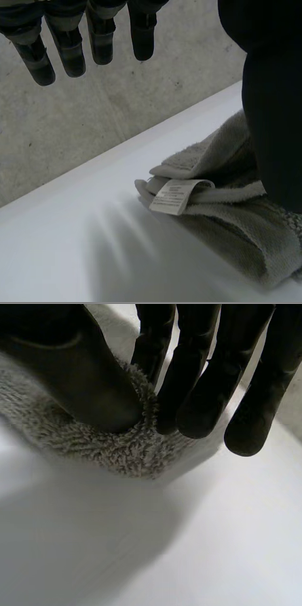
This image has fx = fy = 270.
> how far away is point <295, 391> from the camera in this shot
Reply in plain English.
About 56.1 cm.
> If I drew a straight line from point <297, 390> to point <294, 432>, how long would it be? Reply in plain English.
~9.1 cm
> Please report the distance between the lens and point <297, 405>. Reply in plain English.
Roughly 56.4 cm.
> In this picture, how far from the camera is point <282, 432>? Reply in plain English.
Estimated at 54.8 cm.
> Does point <294, 432> sit beyond the 100 cm mark from the camera? Reply YES or NO.
NO.
